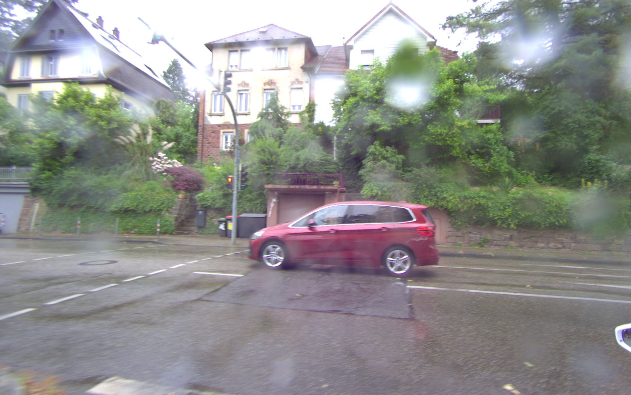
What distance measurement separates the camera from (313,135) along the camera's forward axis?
19.1 meters

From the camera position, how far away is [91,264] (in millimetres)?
17204

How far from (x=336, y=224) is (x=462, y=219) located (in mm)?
8890

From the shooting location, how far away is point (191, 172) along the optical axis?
1837cm

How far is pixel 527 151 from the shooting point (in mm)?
17993

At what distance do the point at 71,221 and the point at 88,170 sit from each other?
10.7ft

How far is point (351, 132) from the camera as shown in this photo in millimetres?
18231

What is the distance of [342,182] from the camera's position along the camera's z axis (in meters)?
18.1

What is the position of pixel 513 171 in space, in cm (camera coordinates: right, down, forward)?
(1050, -144, 1740)

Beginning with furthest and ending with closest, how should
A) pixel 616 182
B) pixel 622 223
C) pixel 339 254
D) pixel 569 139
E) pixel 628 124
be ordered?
pixel 628 124, pixel 569 139, pixel 616 182, pixel 622 223, pixel 339 254

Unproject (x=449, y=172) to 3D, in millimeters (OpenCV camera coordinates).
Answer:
(6733, -1330, 16614)

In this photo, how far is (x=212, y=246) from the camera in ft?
54.6

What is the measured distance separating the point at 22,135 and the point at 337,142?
24322mm

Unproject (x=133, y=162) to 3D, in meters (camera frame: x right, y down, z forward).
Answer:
(-11.30, -2.20, 19.89)

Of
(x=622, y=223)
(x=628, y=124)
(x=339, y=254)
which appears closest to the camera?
(x=339, y=254)

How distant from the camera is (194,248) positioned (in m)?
16.6

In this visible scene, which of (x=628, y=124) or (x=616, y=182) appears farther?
(x=628, y=124)

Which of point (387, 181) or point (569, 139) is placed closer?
point (387, 181)

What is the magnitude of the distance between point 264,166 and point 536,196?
1191 centimetres

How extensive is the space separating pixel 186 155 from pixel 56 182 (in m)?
9.36

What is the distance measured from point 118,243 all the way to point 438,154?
1734cm

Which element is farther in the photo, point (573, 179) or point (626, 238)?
point (573, 179)

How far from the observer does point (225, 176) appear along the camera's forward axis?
54.6 ft
